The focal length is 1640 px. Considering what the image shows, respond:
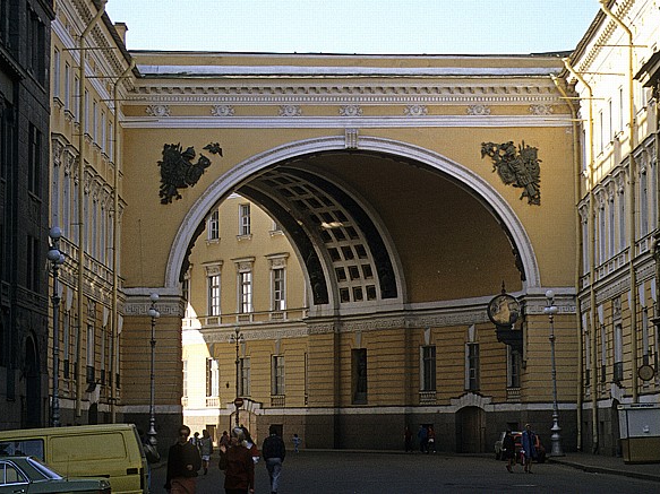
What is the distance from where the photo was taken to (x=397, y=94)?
57827 millimetres

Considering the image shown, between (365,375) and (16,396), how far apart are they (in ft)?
112

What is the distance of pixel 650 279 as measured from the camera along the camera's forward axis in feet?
157

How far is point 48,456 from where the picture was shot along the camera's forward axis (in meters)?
23.4

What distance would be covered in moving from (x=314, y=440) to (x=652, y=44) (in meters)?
29.7

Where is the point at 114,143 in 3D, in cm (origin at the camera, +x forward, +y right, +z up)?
(5650, -740, 358)

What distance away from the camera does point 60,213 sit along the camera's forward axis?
4734 cm

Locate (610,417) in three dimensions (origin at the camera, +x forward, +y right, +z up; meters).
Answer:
(52.96, 9.07, -5.52)

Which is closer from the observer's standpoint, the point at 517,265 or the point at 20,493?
the point at 20,493

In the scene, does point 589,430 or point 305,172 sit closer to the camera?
point 589,430

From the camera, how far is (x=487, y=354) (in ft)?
216

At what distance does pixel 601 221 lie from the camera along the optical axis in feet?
182

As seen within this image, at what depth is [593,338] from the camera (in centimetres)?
5581

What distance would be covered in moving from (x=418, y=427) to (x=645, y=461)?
2506cm

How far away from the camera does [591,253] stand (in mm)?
56430

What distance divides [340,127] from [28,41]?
1809 cm

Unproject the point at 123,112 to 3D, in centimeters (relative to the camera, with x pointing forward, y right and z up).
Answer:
(5784, -725, 474)

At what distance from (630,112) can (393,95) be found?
10.7m

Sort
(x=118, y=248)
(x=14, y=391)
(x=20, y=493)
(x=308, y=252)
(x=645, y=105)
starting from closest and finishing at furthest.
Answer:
(x=20, y=493), (x=14, y=391), (x=645, y=105), (x=118, y=248), (x=308, y=252)

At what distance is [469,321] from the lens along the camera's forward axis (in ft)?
221

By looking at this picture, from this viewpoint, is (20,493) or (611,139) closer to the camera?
(20,493)

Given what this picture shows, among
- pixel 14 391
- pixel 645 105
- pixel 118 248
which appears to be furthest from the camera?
pixel 118 248

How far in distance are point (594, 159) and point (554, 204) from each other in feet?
9.31
